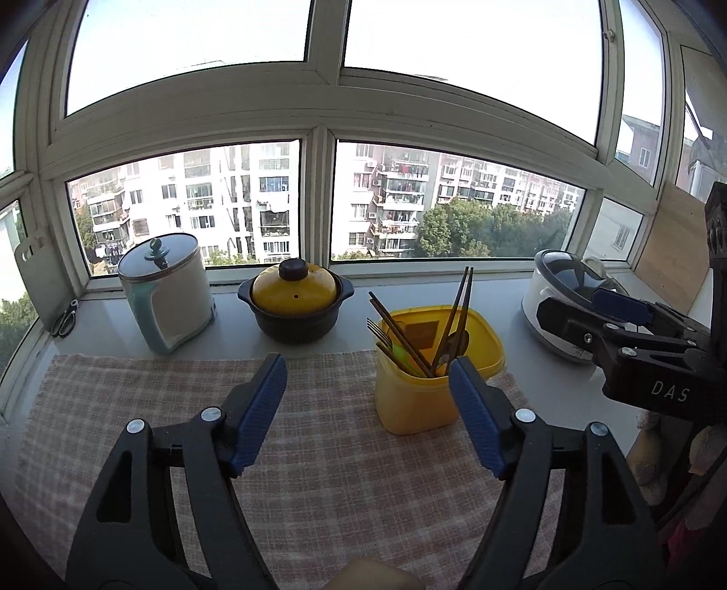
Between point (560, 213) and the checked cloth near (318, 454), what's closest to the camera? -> checked cloth near (318, 454)
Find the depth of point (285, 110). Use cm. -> 39.5
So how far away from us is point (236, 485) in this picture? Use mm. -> 245
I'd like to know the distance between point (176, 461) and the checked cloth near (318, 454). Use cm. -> 28.7
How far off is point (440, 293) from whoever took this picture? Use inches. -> 25.3
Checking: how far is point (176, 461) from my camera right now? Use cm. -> 6.0
